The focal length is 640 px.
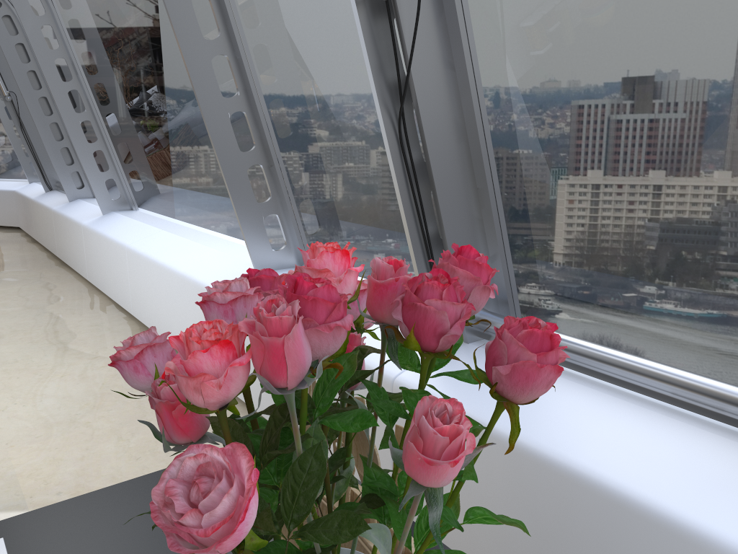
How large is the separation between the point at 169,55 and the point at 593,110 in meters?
3.16

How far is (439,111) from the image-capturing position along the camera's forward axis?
2152 millimetres

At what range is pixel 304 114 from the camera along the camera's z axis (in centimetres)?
312

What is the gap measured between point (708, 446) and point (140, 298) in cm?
425

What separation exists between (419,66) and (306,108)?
3.66ft

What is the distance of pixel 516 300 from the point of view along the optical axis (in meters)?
2.45

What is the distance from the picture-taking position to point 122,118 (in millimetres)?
5576

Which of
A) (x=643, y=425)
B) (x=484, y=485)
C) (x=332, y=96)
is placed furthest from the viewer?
(x=332, y=96)

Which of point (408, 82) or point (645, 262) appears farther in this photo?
point (408, 82)

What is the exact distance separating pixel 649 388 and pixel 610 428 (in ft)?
0.64

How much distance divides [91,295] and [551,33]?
540cm

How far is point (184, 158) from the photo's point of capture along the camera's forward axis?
4.75 metres

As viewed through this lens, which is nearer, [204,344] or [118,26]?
[204,344]

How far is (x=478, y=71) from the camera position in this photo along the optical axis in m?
2.12

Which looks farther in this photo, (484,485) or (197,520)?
(484,485)

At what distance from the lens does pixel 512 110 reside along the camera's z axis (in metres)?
2.07

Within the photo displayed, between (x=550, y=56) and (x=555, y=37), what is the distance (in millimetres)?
58

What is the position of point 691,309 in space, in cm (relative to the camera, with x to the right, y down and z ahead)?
(94, 10, 185)

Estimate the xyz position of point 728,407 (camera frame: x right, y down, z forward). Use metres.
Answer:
(0.96, 0.35, 1.72)

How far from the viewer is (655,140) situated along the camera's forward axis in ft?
5.65

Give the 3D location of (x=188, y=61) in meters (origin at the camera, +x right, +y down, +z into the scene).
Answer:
(-0.91, -1.09, 3.22)

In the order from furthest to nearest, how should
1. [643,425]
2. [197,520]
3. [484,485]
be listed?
1. [484,485]
2. [643,425]
3. [197,520]

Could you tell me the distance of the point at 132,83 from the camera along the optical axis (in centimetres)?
496
